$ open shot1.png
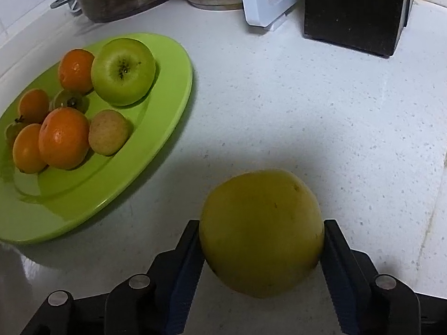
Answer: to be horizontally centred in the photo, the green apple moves right.
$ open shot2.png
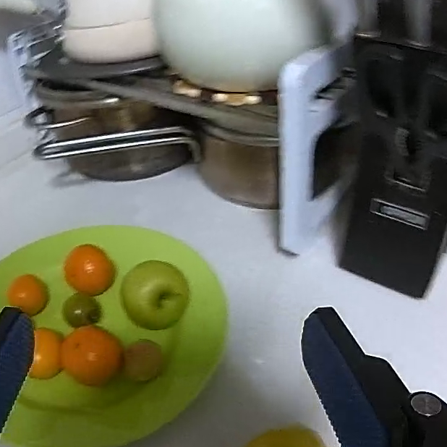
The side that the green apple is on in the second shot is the left.
